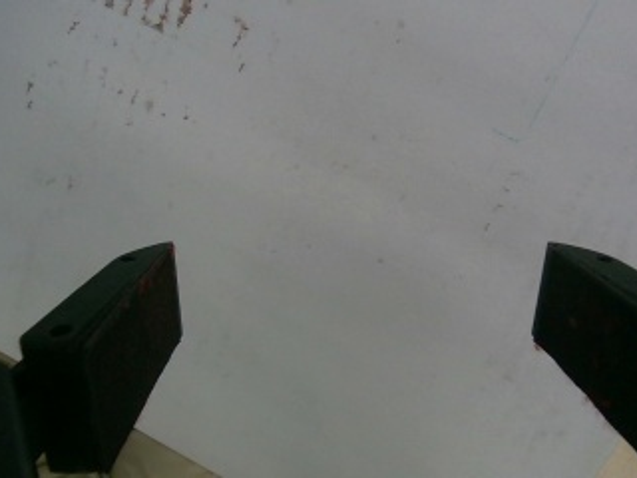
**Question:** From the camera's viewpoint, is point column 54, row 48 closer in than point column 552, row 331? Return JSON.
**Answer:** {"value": false}

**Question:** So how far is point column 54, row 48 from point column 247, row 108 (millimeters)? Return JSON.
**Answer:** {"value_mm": 129}

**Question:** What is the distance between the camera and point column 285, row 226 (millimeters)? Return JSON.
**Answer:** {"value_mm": 252}

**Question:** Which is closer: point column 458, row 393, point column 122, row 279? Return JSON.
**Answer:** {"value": "point column 122, row 279"}

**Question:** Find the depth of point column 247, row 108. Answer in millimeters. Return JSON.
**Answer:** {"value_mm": 247}

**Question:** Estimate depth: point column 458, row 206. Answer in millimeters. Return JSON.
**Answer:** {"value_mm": 235}

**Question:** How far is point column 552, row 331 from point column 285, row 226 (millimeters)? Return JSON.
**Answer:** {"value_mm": 177}

